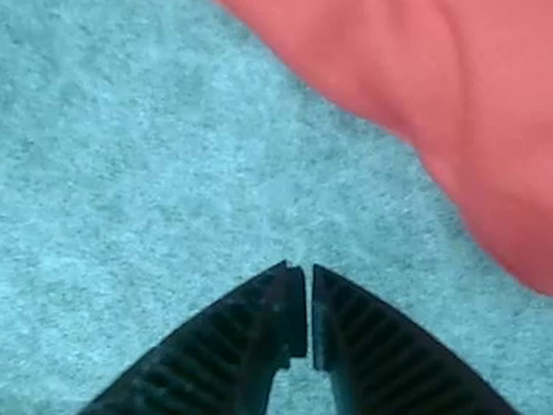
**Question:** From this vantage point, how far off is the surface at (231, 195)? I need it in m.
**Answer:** 0.17 m

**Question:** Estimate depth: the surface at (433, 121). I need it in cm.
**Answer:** 15 cm

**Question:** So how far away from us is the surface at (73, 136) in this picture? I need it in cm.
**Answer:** 17 cm

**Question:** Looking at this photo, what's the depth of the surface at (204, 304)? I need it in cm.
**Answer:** 19 cm

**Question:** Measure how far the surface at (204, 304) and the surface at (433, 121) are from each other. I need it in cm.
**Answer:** 9 cm

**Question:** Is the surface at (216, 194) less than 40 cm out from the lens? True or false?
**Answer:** true

